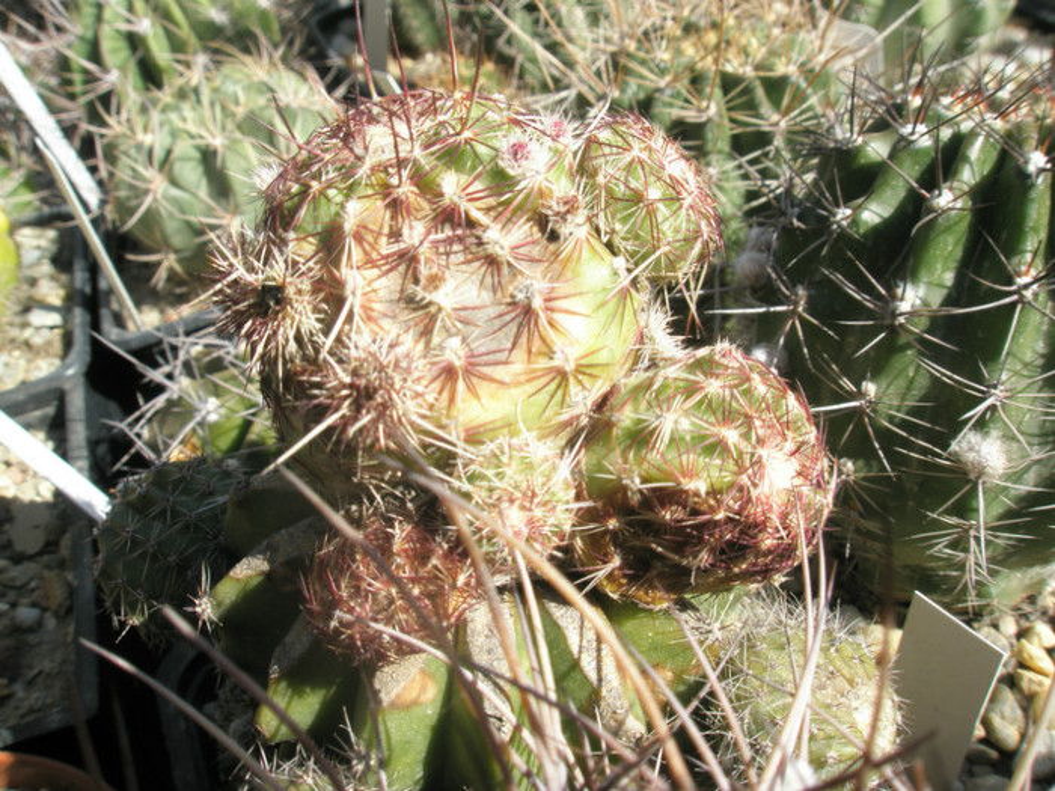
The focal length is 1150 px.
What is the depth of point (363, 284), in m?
0.148
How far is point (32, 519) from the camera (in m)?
0.271
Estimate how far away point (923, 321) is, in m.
0.179
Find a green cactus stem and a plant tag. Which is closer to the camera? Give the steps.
Green cactus stem: at (701, 481), depth ≈ 15.0 cm
Plant tag: at (942, 686), depth ≈ 18.4 cm
Depths: 15.0 < 18.4
Closer to the camera: green cactus stem
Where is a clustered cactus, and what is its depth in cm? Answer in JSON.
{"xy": [493, 439], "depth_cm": 15.2}
